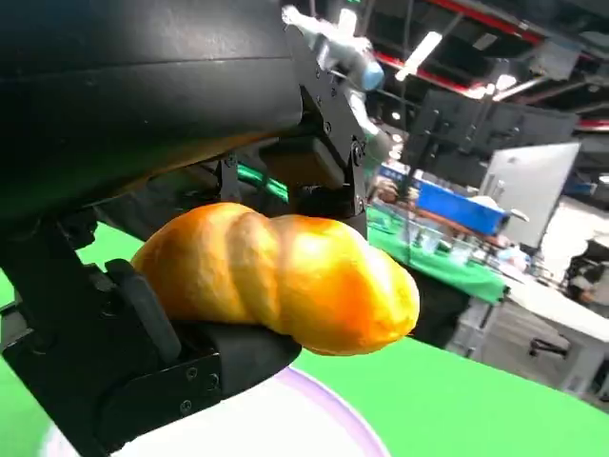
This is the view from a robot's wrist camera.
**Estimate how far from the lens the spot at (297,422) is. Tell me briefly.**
Seen from the camera, the spot at (297,422) lies at a depth of 27.2 cm.

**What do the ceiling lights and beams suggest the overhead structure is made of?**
The overhead structure appears to be made largely of metal.

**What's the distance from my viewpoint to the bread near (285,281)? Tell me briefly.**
The depth of the bread near (285,281) is 10.6 cm.

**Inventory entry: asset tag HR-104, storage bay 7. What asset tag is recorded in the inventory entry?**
The recorded asset tag is HR-104.

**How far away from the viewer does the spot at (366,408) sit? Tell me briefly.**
The camera is separated from the spot at (366,408) by 32.9 cm.

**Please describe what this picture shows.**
A black robotic gripper holds a golden-brown, bread-like item above a green surface with a pale round plate, while a cluttered indoor workspace appears blurred in the background.

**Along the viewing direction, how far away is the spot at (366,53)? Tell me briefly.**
The spot at (366,53) has a depth from the camera of 175.0 cm.

